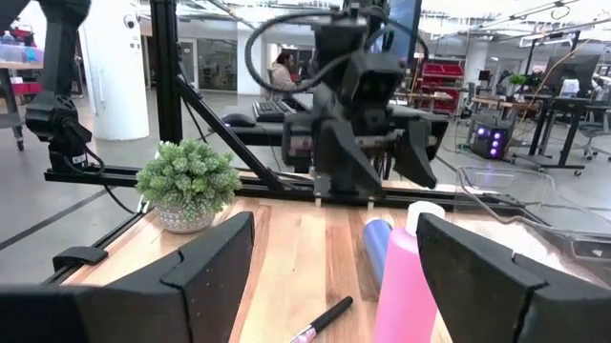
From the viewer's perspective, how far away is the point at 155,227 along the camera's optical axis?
0.507 meters

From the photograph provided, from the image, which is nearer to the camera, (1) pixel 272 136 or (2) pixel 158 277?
(2) pixel 158 277

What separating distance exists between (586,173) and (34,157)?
20.948ft

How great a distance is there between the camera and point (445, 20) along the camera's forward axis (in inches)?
177.10

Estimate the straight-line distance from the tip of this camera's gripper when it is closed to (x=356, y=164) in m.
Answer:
0.177

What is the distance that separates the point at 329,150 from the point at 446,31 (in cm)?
514.3

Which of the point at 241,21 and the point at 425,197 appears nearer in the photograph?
the point at 425,197

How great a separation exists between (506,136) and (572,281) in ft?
15.976

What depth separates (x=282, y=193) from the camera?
0.645m

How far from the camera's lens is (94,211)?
222.1 cm

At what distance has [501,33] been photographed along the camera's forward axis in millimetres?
4472

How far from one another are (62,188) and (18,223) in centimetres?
60.8

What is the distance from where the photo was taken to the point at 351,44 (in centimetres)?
34.2

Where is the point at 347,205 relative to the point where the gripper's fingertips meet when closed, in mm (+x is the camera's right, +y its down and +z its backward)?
(76, 49, -530)

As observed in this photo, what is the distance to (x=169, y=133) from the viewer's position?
0.617 metres

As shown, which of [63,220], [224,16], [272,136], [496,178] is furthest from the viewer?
[224,16]

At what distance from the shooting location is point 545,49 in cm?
431.8

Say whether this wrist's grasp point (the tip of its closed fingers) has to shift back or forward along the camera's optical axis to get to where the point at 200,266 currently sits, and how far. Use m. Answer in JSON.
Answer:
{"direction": "back", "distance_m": 0.043}

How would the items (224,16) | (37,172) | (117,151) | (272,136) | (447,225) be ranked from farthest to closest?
(224,16) > (117,151) > (37,172) > (272,136) > (447,225)

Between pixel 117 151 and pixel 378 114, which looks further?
pixel 117 151

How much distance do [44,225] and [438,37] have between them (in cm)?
506.5

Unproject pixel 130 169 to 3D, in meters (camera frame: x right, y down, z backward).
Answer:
(-0.399, -0.008, -0.701)

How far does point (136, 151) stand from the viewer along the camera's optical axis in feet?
10.906

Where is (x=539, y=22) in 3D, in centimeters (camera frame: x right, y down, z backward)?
(333.9, -214.6, -437.8)

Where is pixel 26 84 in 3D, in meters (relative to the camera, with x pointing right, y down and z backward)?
(-3.203, -1.013, -3.520)

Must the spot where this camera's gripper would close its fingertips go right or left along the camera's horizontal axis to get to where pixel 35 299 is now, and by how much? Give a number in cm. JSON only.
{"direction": "left", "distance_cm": 4.0}

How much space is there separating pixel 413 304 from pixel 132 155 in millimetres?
3480
